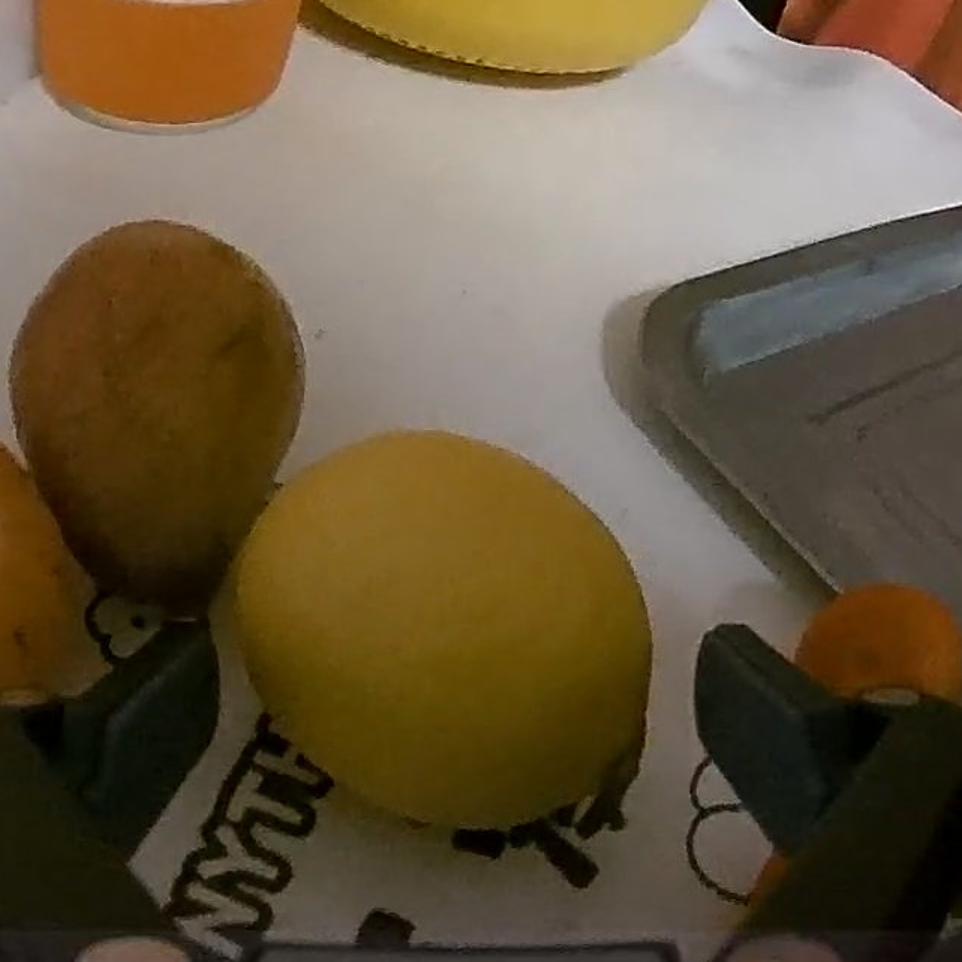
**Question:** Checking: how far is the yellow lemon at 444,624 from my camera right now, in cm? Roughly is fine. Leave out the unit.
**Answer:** 14

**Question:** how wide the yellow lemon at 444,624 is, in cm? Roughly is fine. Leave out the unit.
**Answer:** 5

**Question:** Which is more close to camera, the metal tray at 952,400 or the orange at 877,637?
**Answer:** orange

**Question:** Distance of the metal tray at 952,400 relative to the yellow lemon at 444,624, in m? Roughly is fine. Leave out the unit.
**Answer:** 0.20

